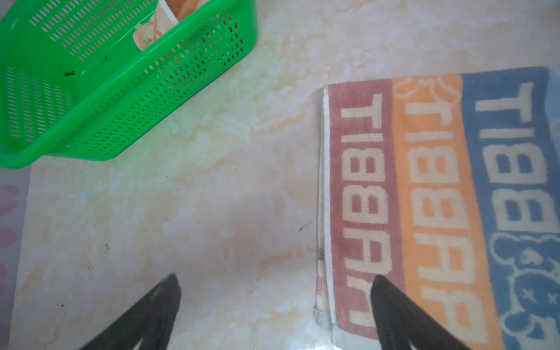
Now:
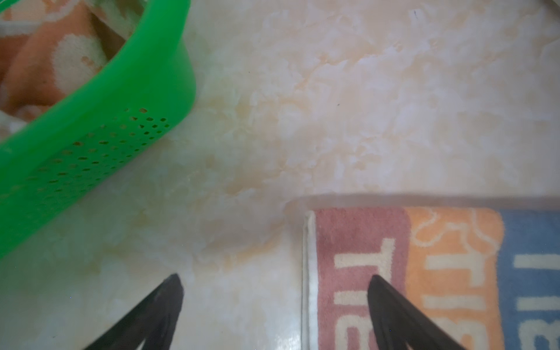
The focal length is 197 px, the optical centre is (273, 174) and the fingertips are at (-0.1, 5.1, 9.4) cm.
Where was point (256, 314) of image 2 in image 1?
[289, 158]
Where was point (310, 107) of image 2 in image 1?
[328, 37]
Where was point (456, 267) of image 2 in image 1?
[429, 112]
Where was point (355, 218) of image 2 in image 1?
[355, 85]
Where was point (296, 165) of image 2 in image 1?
[318, 70]
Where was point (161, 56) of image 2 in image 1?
out of view
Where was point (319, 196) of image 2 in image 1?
[333, 86]
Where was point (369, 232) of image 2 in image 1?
[364, 91]
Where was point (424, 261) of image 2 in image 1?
[404, 109]
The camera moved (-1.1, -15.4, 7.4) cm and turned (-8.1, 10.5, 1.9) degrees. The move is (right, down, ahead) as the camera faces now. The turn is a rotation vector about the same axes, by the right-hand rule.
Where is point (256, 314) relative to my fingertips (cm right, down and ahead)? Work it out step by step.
Same point in image 1: (289, 158)
Lens distortion: small
Without the rotation = (289, 158) rotated by (8.1, -10.5, -1.9) degrees = (252, 129)
Parallax in y = 129 - 314 = -185 px
Pixels from centre = 129 - 174 = -45 px
Depth = (focal length · move down - pixels from centre · move ahead) / parallax = (197 · (-15.4) - (-45) · 7.4) / (-185) = (-3033.8 - (-333)) / (-185) = -2700.8 / (-185) = 14.6 cm
Right of the camera ≈ -1.3 cm
Down from the camera ≈ 9.8 cm
Offset = (right, down, depth) - fingertips = (-1.3, 9.8, 14.6) - (-0.1, 5.1, 9.4) = (-1.2, 4.7, 5.2) cm
Between the fingers? no
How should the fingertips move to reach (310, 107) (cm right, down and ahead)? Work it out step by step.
Same point in image 1: (328, 37)
Lens distortion: small, but non-square pixels can throw off triangulation
Estimated depth ≈ 16.8 cm
Right of the camera ≈ 3.2 cm
Down from the camera ≈ -5.4 cm
Offset = (right, down, depth) - fingertips = (3.2, -5.4, 16.8) - (-0.1, 5.1, 9.4) = (3.3, -10.5, 7.4) cm
Between the fingers? no
